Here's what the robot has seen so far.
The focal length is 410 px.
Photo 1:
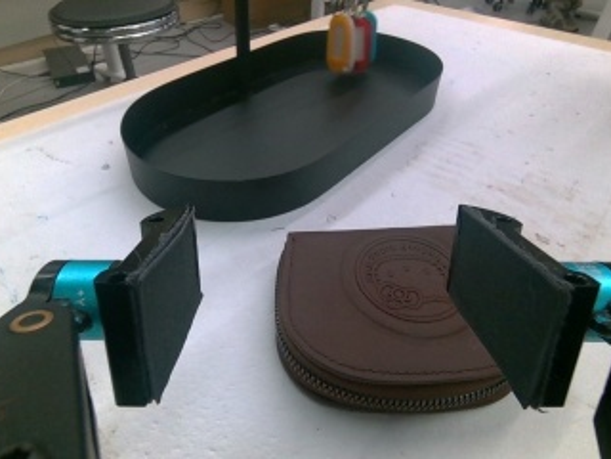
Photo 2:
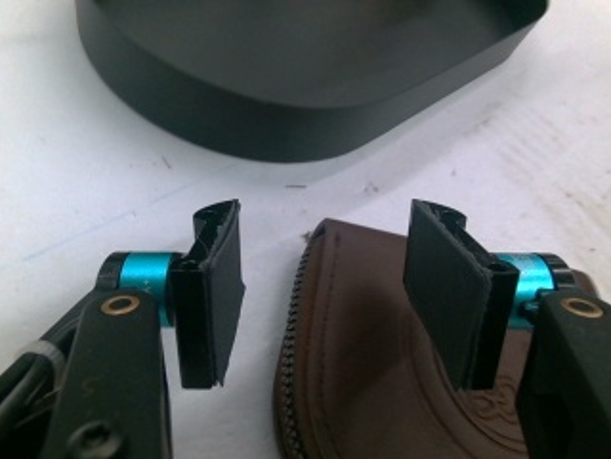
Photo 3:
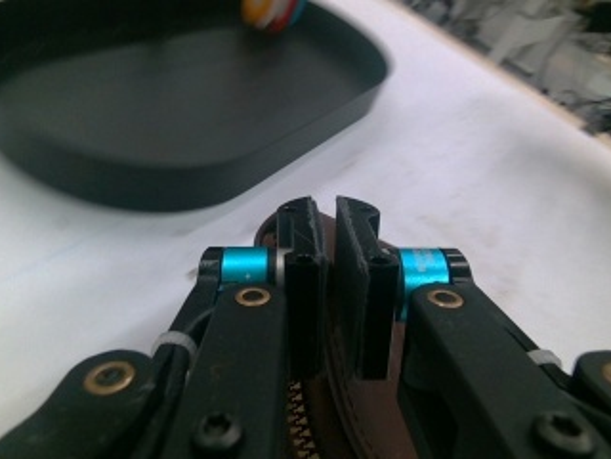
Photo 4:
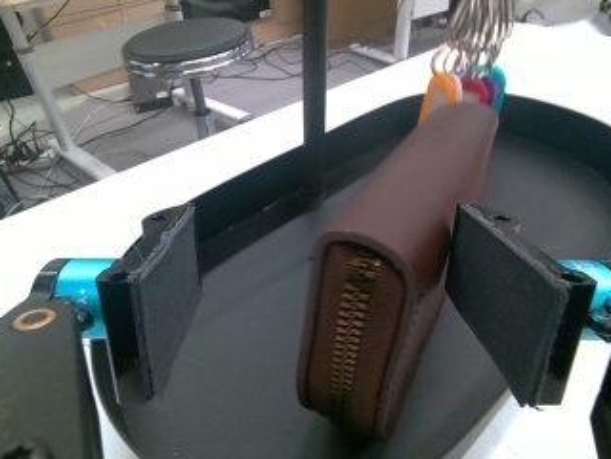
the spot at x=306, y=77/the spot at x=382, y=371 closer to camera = The spot at x=382, y=371.
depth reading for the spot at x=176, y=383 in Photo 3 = 0.06 m.
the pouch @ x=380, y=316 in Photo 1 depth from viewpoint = 0.17 m.
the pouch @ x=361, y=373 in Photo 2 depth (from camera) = 0.10 m.
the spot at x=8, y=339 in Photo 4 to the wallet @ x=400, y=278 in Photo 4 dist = 0.06 m.
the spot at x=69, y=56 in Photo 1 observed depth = 1.92 m.
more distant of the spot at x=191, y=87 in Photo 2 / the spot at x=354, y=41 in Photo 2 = The spot at x=354, y=41 in Photo 2.
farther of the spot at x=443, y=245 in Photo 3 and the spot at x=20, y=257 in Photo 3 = The spot at x=443, y=245 in Photo 3.
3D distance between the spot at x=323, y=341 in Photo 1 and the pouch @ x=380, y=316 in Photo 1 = 0.03 m.
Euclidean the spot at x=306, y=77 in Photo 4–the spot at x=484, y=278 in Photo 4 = 0.15 m.
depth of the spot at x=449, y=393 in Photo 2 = 0.11 m.
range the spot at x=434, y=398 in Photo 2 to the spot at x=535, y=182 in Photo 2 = 0.15 m.
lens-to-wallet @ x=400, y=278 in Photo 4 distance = 0.08 m.
